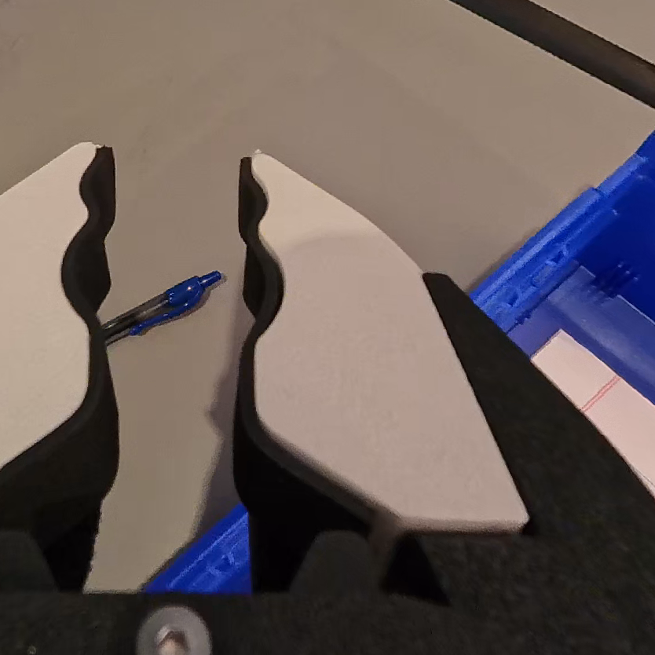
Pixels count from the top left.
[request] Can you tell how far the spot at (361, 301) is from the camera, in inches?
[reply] 3.6 in
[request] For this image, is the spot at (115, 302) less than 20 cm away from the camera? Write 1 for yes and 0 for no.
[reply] 0
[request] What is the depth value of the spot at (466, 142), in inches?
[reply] 13.8 in
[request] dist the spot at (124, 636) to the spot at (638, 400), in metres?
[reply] 0.300 m
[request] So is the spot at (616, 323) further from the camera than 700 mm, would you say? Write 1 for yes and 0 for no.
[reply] 0
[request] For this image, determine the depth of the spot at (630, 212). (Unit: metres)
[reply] 0.279 m
